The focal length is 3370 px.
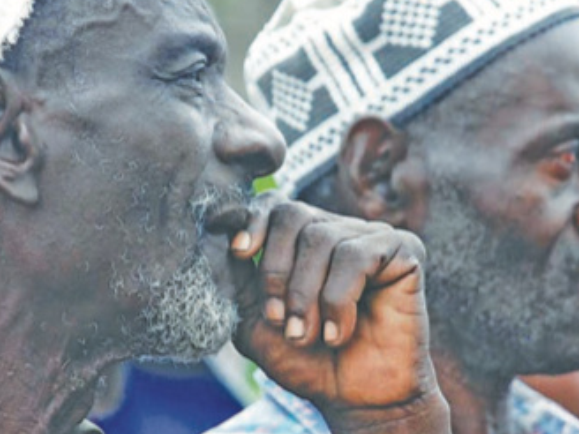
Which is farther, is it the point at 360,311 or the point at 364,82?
the point at 364,82

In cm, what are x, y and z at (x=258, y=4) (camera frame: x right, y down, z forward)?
(-36, -247, 3908)

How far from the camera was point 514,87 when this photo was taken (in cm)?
725

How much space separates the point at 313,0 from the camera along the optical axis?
25.0 feet

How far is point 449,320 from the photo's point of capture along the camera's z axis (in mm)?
7347

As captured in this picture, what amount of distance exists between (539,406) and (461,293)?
78 cm

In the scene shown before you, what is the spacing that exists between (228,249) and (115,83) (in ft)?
1.68

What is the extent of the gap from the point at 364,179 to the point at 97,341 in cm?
220

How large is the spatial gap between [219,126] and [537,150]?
6.20ft

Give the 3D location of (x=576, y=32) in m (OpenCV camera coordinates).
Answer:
(0.63, -0.40, 7.41)

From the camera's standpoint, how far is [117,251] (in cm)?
517

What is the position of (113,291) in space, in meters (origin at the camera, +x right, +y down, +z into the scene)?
(-0.27, 0.12, 5.19)

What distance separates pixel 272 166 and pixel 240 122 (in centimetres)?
15

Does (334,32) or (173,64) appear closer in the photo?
(173,64)

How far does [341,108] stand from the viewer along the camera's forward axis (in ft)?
24.4

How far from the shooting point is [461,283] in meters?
7.27

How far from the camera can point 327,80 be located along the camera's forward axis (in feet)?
24.6

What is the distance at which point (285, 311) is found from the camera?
5730 mm

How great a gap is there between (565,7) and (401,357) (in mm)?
1829

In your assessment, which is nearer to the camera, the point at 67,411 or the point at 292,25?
the point at 67,411

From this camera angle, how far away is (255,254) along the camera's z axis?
573cm
